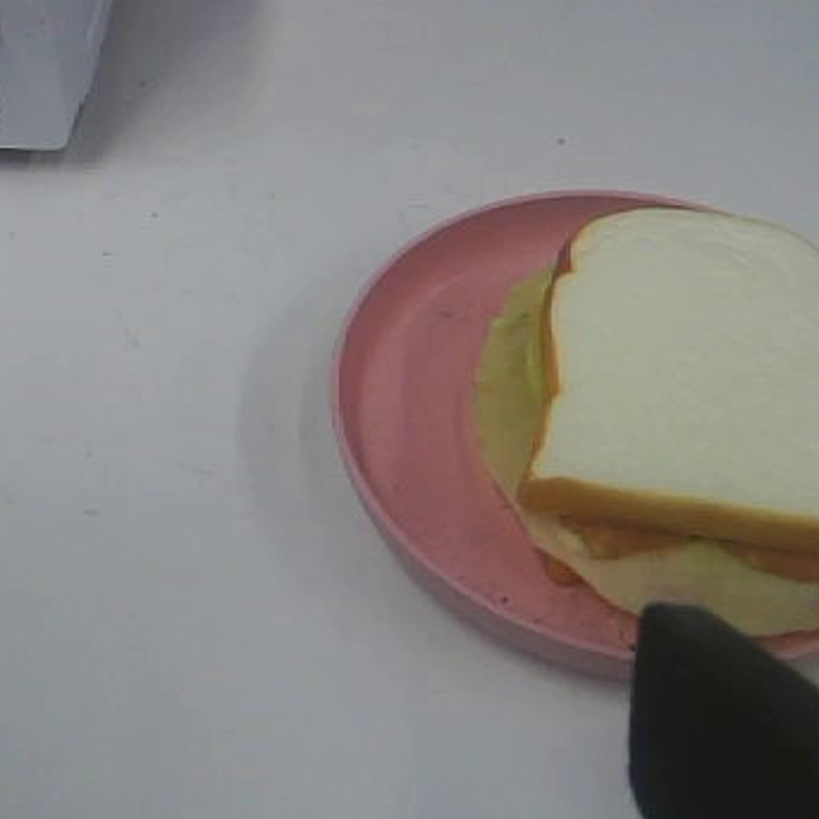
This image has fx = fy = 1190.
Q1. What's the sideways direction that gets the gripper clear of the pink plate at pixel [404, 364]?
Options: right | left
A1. left

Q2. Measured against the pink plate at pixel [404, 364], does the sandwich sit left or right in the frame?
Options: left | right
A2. right

